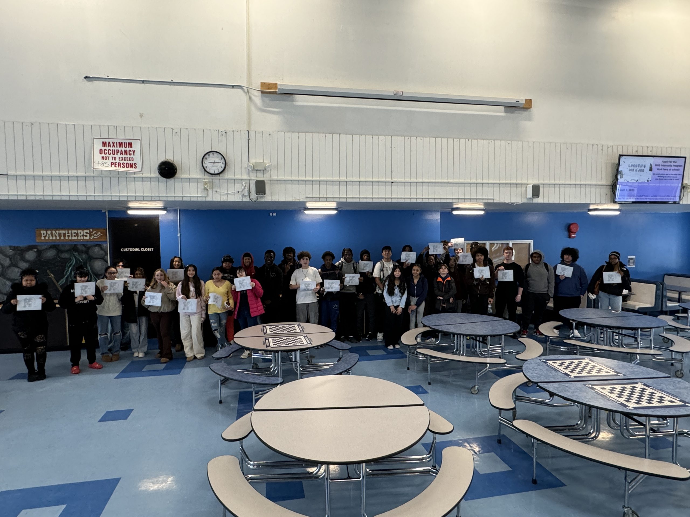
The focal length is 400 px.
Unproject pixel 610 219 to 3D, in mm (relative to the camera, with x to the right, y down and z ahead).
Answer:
(7942, -1173, 12039)

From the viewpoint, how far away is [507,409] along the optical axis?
4.20 meters

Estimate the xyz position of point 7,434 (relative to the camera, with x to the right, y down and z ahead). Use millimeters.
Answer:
(-3927, 2049, 4684)

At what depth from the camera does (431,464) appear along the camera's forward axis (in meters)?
3.98

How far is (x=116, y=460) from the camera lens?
415 cm

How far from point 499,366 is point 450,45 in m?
6.00

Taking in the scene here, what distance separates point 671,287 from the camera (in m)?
11.8

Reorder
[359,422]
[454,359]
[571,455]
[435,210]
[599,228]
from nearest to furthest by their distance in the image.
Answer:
[359,422], [571,455], [454,359], [435,210], [599,228]

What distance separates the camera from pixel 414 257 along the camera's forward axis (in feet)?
29.1

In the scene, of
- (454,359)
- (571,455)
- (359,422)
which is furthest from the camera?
(454,359)

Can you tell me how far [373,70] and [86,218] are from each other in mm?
6635

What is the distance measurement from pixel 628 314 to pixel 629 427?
319cm

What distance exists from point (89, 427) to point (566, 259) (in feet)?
29.2

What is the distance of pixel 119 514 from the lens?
3357mm

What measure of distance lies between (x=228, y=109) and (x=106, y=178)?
2308mm

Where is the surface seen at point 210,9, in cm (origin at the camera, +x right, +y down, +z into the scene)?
(-230, -424, 687)

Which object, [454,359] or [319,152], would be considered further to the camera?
[319,152]

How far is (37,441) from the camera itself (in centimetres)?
453

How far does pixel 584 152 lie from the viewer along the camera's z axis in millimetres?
8125

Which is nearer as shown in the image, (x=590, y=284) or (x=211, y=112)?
(x=211, y=112)

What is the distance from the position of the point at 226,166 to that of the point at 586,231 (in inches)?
414

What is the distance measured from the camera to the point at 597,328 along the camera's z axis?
7332 mm
